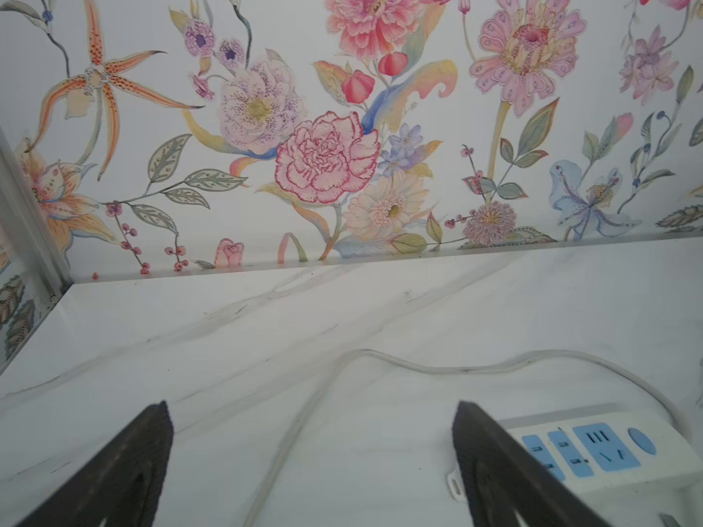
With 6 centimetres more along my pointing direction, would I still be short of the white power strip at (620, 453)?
Yes.
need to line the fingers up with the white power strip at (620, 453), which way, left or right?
Right.
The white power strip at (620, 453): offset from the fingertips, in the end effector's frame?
Right 25.2 centimetres / down 18.3 centimetres / forward 10.4 centimetres.
